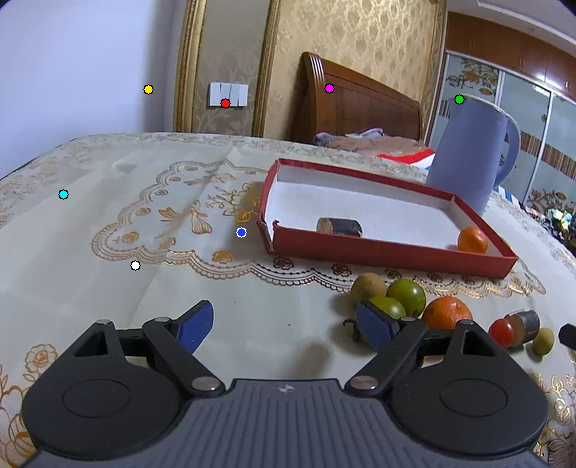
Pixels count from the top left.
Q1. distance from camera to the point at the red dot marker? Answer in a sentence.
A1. The z-distance from the camera to the point at the red dot marker is 90.6 centimetres.

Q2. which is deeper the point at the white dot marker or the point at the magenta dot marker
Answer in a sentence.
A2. In terms of distance to the camera, between the point at the white dot marker and the point at the magenta dot marker the larger belongs to the point at the magenta dot marker.

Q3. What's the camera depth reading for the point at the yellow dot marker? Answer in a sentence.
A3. Looking through the camera, the point at the yellow dot marker is about 74.8 centimetres away.

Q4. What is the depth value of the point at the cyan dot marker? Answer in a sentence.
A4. The point at the cyan dot marker is at a depth of 27.7 centimetres.

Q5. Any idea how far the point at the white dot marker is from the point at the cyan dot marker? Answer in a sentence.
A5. The vector from the point at the white dot marker to the point at the cyan dot marker has a length of 21.3 centimetres.

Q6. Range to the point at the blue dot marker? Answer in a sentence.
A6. The point at the blue dot marker lies at roughly 26.7 centimetres from the camera.

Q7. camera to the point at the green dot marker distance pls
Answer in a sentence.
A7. The z-distance from the camera to the point at the green dot marker is 38.9 centimetres.

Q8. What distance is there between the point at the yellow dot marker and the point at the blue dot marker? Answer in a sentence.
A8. The real-world distance between the point at the yellow dot marker and the point at the blue dot marker is approximately 82.7 centimetres.

